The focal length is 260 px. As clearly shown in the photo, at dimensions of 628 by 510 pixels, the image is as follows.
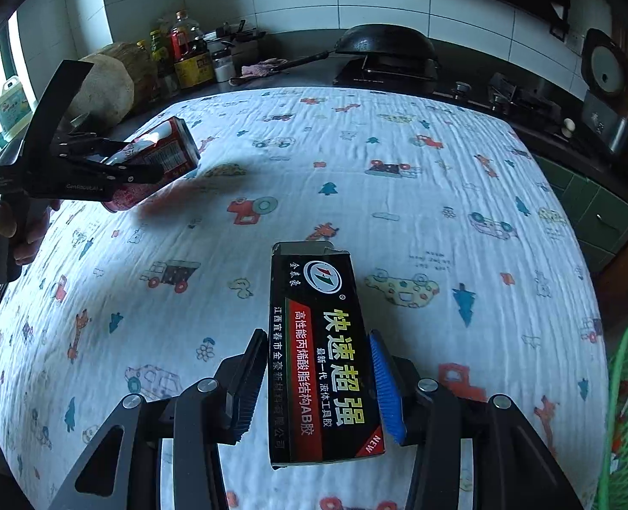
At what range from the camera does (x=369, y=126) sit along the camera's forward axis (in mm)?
317

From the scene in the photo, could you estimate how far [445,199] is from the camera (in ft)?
0.726

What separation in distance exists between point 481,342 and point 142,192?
316 millimetres

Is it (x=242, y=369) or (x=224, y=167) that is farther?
(x=224, y=167)

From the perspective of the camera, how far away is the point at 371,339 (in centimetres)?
10.8

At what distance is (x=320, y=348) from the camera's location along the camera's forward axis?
0.345ft

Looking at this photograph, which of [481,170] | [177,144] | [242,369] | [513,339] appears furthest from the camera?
[481,170]

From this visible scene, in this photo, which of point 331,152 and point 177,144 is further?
point 331,152

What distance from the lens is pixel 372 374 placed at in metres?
0.098

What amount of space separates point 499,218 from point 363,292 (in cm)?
16.1

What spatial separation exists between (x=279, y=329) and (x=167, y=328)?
4.05 inches

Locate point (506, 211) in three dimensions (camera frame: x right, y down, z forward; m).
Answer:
(0.194, -0.048, 0.211)

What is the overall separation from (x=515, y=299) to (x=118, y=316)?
31.3cm

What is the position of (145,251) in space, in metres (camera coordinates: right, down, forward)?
(-0.157, -0.006, 0.209)

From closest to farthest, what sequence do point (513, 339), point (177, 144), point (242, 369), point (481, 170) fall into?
1. point (242, 369)
2. point (513, 339)
3. point (177, 144)
4. point (481, 170)

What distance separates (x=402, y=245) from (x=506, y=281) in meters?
0.091

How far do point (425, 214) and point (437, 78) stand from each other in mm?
606

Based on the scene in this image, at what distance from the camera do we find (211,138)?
33.9 cm

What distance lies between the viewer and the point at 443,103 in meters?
0.398

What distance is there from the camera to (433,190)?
230 mm

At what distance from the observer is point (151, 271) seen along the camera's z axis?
0.632 ft

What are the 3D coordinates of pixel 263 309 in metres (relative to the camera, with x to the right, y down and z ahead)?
(-0.033, 0.035, 0.165)

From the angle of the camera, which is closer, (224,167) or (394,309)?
(394,309)
